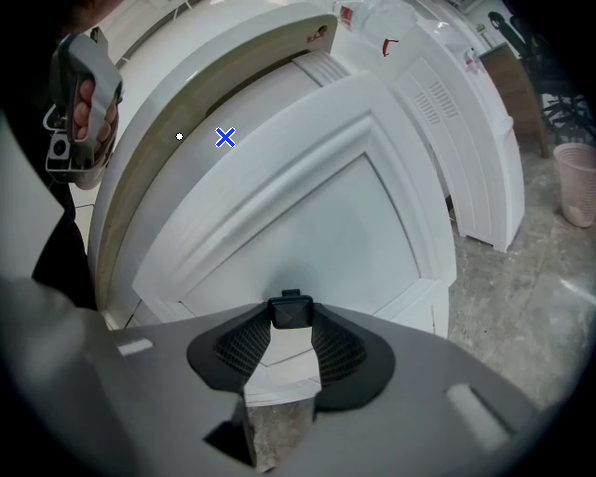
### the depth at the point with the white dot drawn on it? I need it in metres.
0.105

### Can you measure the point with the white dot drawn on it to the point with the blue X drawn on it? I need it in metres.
0.057

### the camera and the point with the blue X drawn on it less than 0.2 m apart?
Yes

